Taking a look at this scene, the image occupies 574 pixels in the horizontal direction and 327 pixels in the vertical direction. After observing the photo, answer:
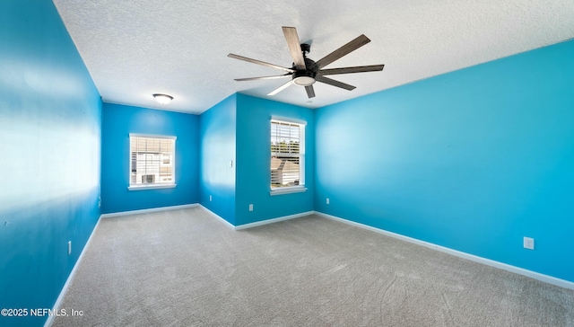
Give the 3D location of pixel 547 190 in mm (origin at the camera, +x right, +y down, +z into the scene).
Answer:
(2835, 288, 2250)

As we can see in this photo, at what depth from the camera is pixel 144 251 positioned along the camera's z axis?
2885mm

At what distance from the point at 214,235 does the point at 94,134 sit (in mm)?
2678

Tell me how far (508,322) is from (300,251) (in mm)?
2031

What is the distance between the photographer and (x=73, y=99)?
2262 mm

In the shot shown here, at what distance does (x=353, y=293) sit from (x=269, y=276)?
0.90 m

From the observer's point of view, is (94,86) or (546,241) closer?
(546,241)

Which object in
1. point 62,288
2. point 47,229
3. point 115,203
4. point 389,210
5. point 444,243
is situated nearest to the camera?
point 47,229

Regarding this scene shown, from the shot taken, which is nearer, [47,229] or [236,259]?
[47,229]

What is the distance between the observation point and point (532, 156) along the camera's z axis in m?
2.35

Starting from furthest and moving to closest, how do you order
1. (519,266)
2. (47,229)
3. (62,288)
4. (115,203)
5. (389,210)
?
1. (115,203)
2. (389,210)
3. (519,266)
4. (62,288)
5. (47,229)

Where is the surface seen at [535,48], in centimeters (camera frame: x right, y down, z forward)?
(277, -128, 230)

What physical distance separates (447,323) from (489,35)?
2719 millimetres

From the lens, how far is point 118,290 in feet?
6.64

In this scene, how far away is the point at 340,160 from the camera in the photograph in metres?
4.42

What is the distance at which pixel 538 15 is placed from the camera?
5.92 feet

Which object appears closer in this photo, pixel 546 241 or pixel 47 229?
pixel 47 229

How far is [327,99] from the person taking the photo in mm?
4254

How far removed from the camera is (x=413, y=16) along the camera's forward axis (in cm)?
184

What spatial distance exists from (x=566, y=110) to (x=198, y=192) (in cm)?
651

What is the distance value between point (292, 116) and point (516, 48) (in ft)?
11.1

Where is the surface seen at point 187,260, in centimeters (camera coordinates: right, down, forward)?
(-128, 124, 267)

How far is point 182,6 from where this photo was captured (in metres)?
1.71
